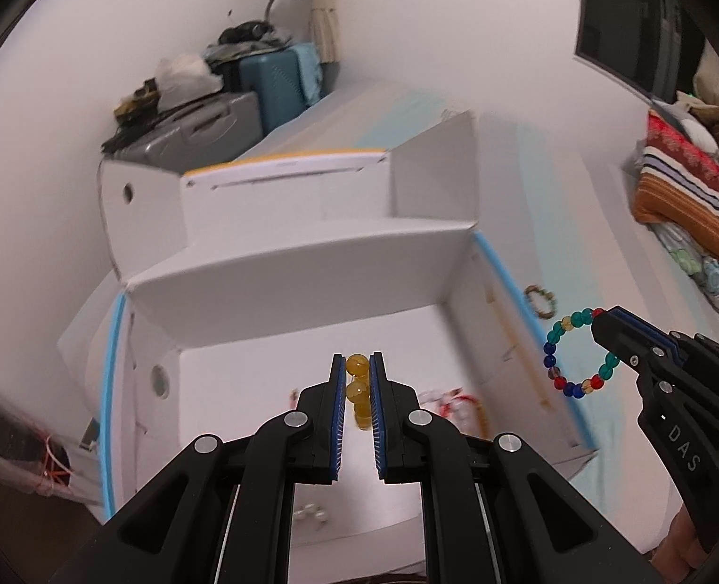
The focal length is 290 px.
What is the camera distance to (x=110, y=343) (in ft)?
0.527

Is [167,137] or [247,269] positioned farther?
[167,137]

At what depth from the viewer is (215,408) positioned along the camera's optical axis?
253 mm

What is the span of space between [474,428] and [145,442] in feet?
0.998

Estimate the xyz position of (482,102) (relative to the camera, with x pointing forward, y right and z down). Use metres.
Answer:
(0.911, 0.500, -0.766)

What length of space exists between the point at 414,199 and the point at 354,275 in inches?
7.29

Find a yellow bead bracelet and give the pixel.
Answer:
[358, 392]

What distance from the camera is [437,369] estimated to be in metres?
0.295

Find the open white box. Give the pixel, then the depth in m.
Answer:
(283, 288), 0.258 m

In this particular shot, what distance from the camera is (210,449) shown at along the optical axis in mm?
57

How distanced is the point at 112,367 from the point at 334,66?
134.5cm

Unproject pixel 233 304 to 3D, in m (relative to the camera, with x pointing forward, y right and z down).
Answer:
(0.256, -0.119, 0.012)

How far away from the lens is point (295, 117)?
0.897 m

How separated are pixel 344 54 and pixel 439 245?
1.187m

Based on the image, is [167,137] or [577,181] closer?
[167,137]

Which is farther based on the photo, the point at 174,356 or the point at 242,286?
the point at 174,356

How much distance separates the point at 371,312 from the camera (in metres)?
0.325

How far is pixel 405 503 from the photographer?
0.680 feet

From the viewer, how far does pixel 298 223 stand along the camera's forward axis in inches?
17.25
